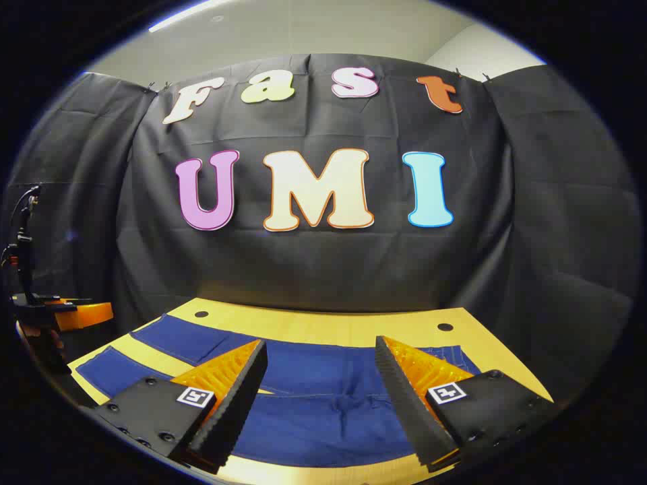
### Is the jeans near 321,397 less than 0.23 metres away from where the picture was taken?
nope

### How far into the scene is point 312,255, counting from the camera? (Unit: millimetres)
718 millimetres

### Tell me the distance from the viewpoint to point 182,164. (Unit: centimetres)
68.0 centimetres

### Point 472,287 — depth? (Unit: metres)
0.700 metres

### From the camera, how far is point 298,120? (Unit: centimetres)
70.1 centimetres

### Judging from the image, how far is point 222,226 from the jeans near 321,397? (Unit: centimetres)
66.4 centimetres

